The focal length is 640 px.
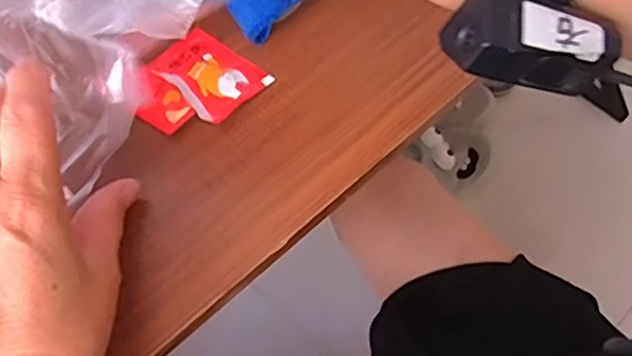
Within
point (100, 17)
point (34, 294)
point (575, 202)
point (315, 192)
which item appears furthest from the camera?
point (575, 202)

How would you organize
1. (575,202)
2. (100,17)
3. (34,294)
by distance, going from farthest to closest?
(575,202) > (100,17) > (34,294)

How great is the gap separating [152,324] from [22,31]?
141mm

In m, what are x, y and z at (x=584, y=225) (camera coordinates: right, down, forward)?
(0.414, 0.074, 0.983)

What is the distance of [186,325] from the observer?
0.948 ft

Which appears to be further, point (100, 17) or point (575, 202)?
point (575, 202)

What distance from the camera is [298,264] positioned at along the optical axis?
100.0 cm

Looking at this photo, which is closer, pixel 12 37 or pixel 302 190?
pixel 12 37

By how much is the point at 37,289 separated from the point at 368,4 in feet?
0.726

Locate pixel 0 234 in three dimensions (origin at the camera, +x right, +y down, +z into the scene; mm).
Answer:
(-114, 20, 231)

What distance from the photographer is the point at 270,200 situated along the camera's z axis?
0.318m

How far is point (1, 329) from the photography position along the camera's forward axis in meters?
0.223

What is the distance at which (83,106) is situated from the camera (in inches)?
12.79

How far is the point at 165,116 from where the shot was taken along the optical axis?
0.343 meters

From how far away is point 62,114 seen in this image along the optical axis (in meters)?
0.319

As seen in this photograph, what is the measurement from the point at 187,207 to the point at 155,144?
0.044m

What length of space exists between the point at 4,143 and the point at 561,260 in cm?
93.6

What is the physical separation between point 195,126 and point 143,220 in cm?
5.9

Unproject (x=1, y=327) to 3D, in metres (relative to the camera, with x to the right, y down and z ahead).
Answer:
(-0.109, 0.052, 0.224)

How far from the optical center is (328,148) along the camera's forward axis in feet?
1.072

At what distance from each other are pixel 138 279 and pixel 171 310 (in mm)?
21

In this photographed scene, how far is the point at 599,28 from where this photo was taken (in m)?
0.253
